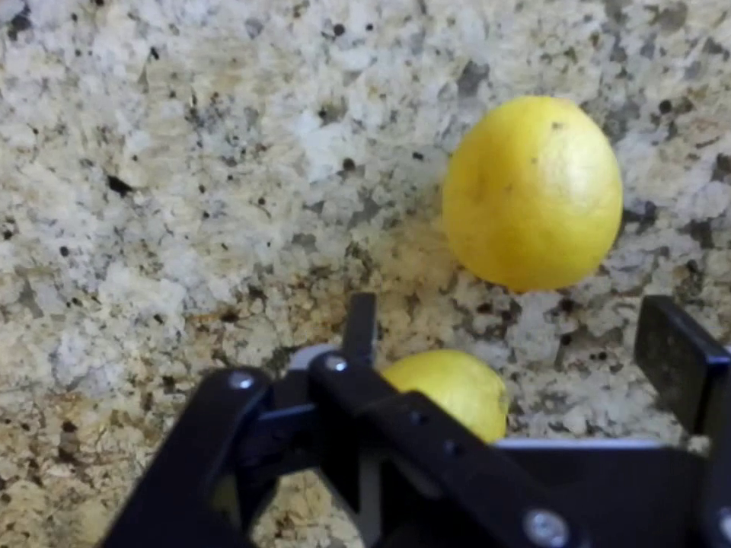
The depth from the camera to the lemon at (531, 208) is 16.2 centimetres.
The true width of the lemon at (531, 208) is 5.5 centimetres.
